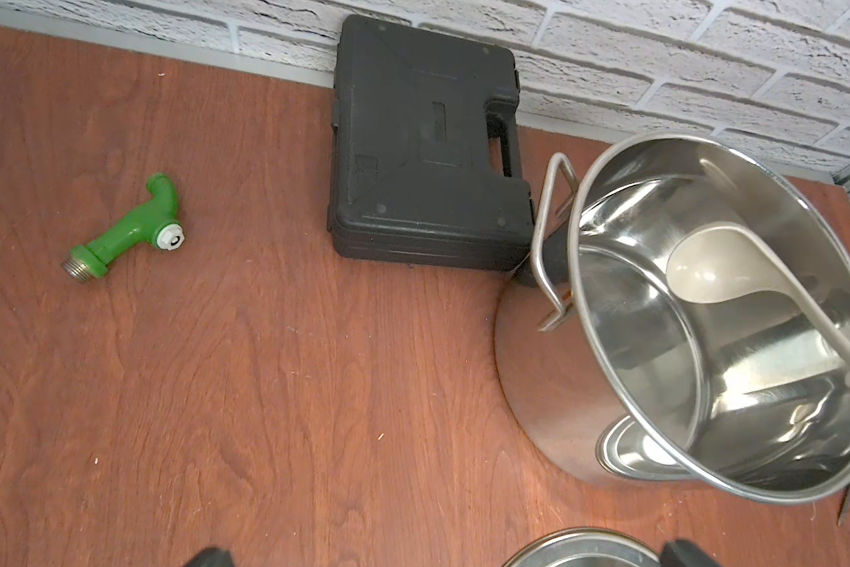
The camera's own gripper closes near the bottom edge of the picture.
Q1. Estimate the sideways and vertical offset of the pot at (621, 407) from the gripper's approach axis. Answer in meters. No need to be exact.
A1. Right by 0.10 m / down by 0.09 m.

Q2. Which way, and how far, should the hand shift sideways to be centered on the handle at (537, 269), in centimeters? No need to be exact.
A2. Right by 5 cm.

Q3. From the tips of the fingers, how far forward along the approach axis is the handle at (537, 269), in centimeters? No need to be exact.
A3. 19 cm.

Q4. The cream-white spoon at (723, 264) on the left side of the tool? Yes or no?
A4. No.

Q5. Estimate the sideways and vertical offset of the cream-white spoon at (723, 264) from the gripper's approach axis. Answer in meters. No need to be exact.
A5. Right by 0.25 m / down by 0.07 m.

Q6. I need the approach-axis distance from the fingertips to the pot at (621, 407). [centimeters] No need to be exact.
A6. 15 cm.

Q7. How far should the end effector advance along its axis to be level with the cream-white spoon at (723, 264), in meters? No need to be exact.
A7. 0.32 m.

